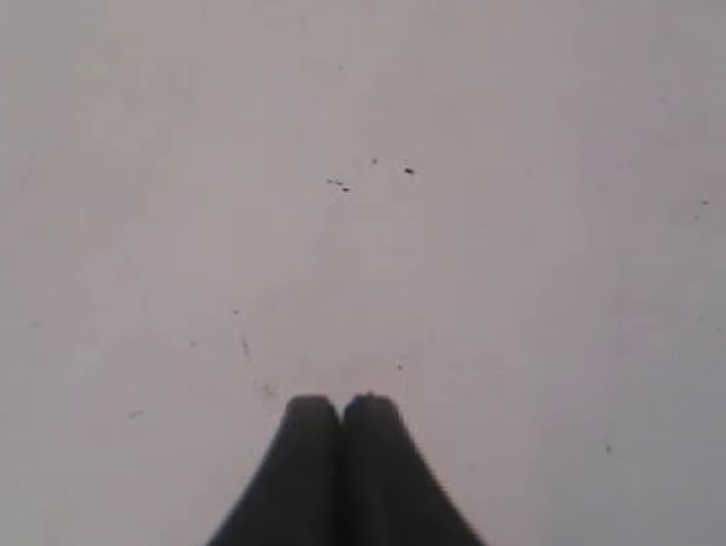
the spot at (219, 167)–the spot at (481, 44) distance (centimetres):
11.2
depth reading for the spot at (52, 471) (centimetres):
25.2
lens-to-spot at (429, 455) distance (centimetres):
25.4
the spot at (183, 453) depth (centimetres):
25.5
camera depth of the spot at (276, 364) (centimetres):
27.1
